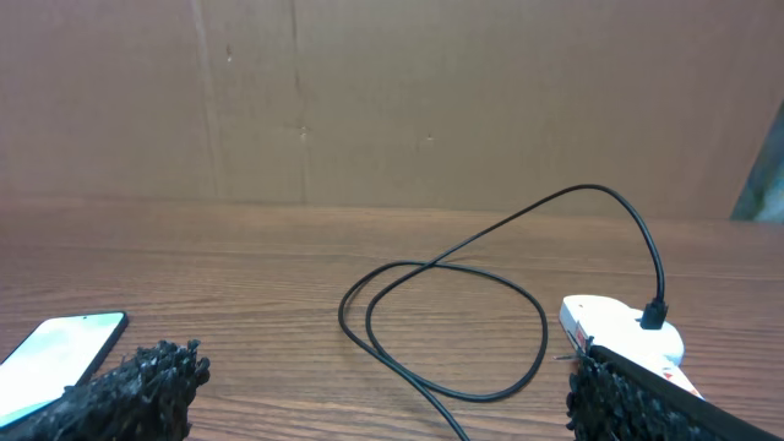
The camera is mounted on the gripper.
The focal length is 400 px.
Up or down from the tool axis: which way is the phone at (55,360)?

down

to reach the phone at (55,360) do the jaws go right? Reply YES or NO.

NO

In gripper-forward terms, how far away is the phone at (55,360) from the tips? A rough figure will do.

about 7 in

